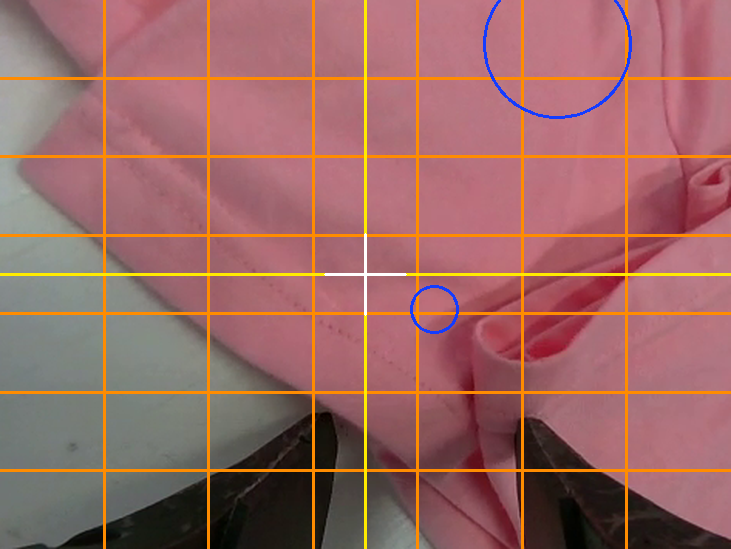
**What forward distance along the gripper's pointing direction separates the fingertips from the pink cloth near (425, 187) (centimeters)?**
4.5 cm

